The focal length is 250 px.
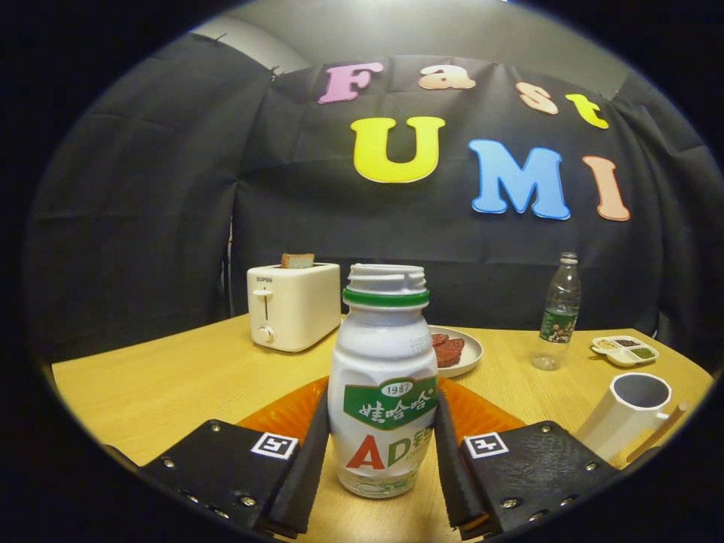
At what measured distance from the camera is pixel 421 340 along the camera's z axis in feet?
0.331

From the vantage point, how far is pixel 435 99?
0.698 metres

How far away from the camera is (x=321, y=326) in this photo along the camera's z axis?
49.0 centimetres

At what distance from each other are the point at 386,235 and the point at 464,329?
0.406m

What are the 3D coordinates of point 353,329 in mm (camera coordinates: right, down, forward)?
(-4, 28, 103)

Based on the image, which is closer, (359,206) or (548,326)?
(548,326)

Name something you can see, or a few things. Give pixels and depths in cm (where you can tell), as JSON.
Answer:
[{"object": "small divided dish", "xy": [625, 351]}, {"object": "clear plastic bottle", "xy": [558, 313]}, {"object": "wooden table", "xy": [161, 384]}, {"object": "orange ribbed coaster", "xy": [282, 414], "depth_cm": 9.1}, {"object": "cream toaster", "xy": [292, 306], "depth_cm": 41.2}, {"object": "white cup", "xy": [632, 412]}]

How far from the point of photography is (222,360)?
0.371m

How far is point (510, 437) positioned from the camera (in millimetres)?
55

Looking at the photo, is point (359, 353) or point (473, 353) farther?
point (473, 353)

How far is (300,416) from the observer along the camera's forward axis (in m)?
0.092

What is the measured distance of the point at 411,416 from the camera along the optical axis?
0.301 ft

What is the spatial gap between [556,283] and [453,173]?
54.8 cm

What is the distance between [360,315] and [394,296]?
0.70 inches

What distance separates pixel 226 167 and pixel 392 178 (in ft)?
2.119

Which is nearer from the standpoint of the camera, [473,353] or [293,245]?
[473,353]

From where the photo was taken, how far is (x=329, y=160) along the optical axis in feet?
2.655

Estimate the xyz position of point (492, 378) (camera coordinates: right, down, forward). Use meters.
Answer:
(0.205, 0.197, 0.319)
